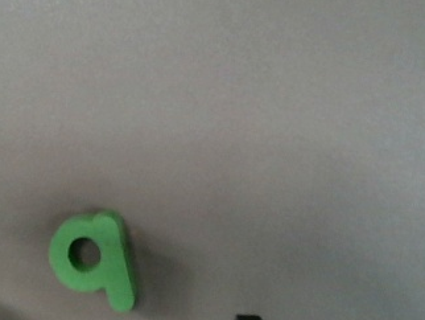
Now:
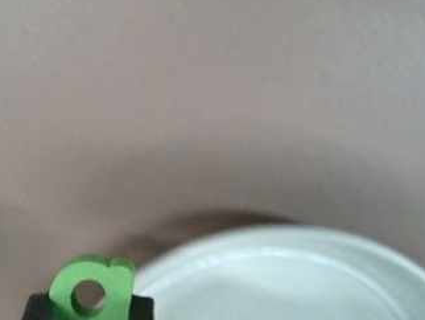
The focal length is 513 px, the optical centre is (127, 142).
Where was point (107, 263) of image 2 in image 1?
moved
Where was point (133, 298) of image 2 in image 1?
on the gripper
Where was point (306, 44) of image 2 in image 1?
out of view
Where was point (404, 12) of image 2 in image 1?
out of view
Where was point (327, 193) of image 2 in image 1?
out of view
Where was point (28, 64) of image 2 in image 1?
out of view
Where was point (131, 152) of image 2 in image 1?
out of view
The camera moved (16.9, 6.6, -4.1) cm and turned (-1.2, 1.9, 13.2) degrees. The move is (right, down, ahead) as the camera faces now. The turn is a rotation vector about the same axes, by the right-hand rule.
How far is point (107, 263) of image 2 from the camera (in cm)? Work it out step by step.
Match in image 1: it moved, so can't triangulate
Depth: about 15.1 cm
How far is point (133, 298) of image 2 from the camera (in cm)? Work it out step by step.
Match in image 1: it moves with the camera, so can't triangulate
Depth: about 15.3 cm
